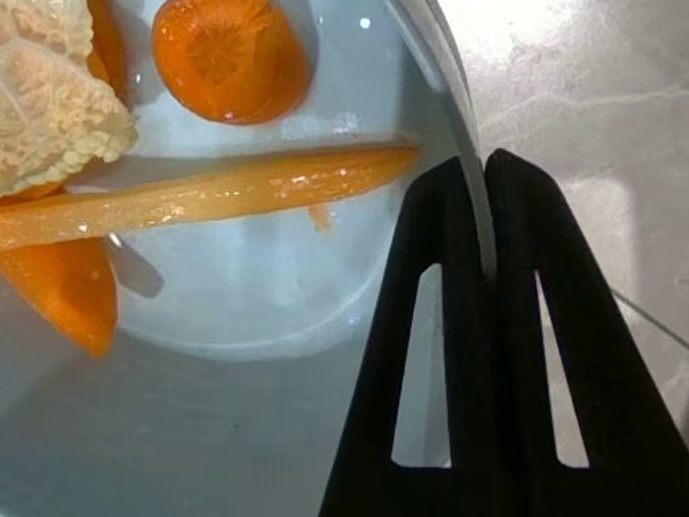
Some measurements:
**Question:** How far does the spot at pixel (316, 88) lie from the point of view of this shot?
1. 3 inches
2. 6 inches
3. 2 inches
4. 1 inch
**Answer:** 2.

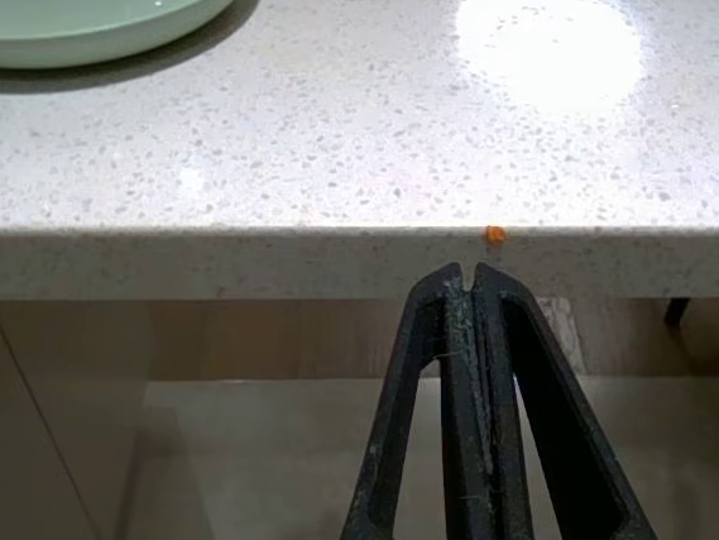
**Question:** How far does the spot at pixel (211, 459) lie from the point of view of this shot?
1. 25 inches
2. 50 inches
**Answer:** 2.

